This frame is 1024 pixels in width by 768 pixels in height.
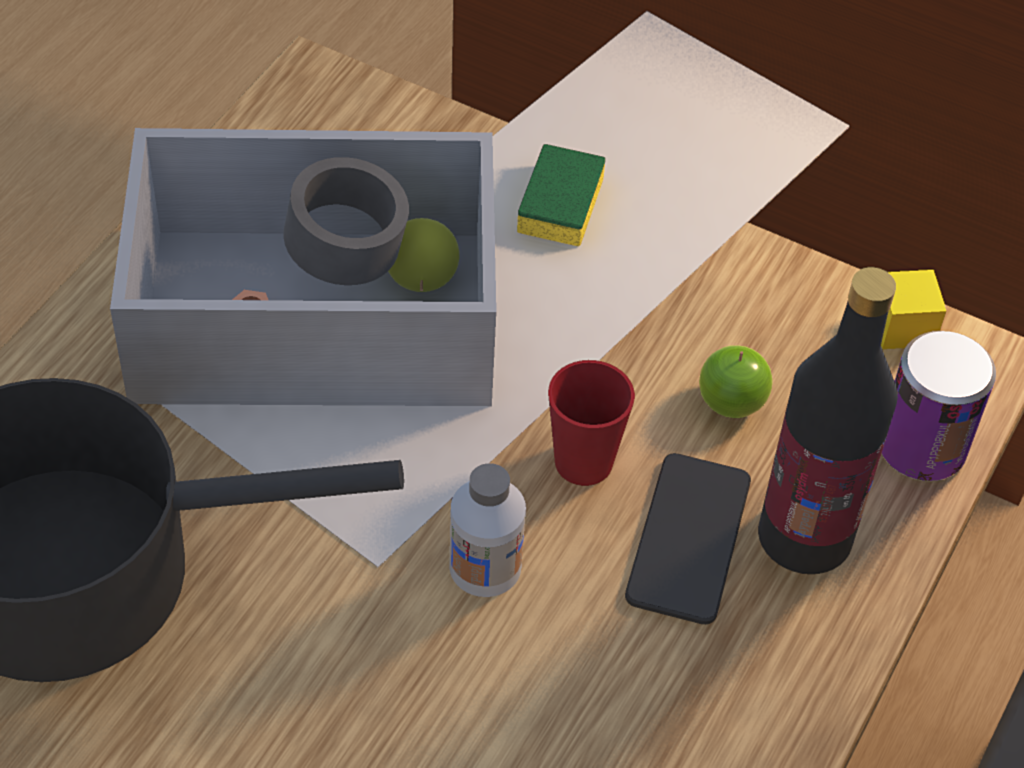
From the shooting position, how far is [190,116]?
2.731 metres

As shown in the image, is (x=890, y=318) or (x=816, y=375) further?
(x=890, y=318)

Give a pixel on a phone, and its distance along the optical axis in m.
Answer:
(688, 539), 1.553 m

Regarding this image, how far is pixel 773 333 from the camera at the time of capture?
5.578 ft

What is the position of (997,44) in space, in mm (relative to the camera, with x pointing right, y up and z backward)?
(472, 330, -1916)

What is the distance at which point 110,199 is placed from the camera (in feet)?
8.621

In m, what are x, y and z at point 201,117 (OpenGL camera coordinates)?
(-0.430, 0.369, -2.731)

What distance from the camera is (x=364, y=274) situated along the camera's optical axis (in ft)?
5.323

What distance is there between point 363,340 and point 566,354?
197 mm

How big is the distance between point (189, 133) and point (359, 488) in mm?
401

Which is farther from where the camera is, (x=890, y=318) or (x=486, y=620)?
(x=890, y=318)

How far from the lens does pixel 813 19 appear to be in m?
2.009

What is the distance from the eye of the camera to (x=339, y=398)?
1.624m

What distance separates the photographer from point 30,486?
156.6cm

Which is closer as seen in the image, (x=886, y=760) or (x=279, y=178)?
(x=279, y=178)

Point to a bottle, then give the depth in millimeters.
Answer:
(487, 532), 1458 millimeters

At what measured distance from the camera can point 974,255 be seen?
6.967ft

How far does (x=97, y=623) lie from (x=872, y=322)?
58.9cm

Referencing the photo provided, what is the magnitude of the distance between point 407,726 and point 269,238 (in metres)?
0.498
